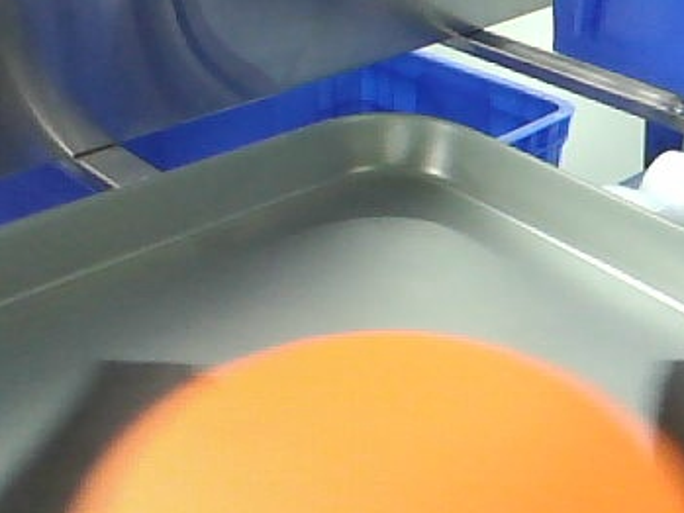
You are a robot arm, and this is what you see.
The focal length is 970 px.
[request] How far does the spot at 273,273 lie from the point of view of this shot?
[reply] Roughly 251 millimetres
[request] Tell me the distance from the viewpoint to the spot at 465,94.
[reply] Roughly 1010 millimetres
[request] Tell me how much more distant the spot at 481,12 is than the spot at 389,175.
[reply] Roughly 235 millimetres
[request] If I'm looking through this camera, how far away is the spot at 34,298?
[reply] Roughly 243 millimetres
